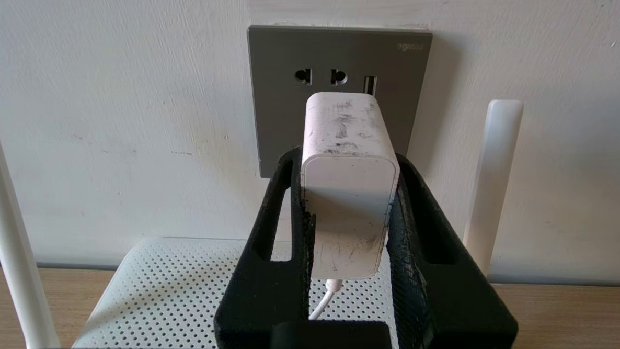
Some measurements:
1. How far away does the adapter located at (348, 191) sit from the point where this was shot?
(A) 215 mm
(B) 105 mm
(B)
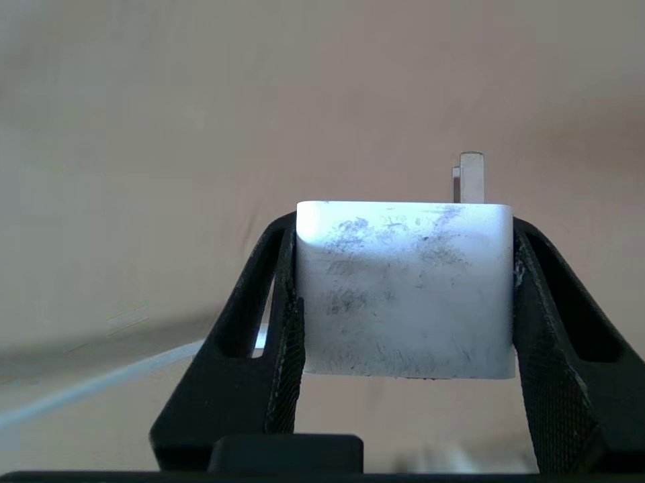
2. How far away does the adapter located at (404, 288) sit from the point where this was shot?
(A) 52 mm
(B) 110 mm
(B)
